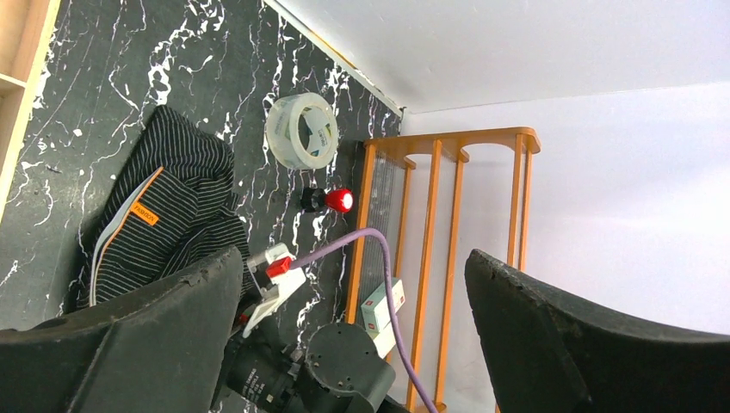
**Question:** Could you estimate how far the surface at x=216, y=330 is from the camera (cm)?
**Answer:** About 12.0 centimetres

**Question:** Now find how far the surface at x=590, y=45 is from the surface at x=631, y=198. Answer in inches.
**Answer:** About 10.6 inches

